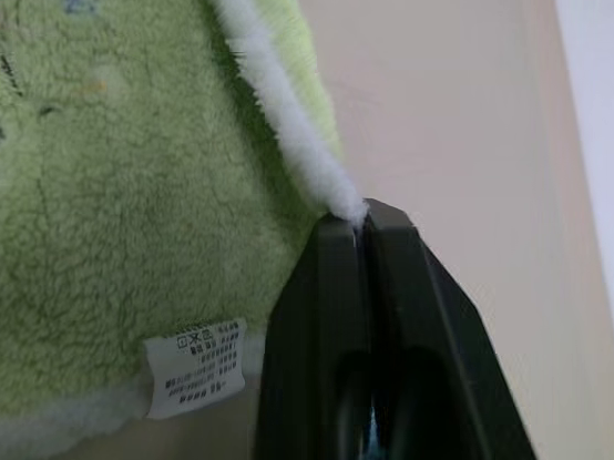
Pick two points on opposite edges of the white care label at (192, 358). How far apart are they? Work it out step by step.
True size: about 1.6 cm
Edges: (186, 331), (204, 405)
Size in the image = sqrt((204 - 186)^2 + (405 - 331)^2) = 76 px
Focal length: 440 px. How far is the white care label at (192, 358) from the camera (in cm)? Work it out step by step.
Depth = focal length * true size / size in the image = 440 * 1.6 / 76 = 9.3 cm
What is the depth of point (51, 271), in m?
0.074
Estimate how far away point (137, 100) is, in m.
0.086
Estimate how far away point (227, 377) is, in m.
0.094
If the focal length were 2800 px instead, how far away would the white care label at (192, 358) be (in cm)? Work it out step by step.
Depth = focal length * true size / size in the image = 2800 * 1.6 / 76 = 58.9 cm
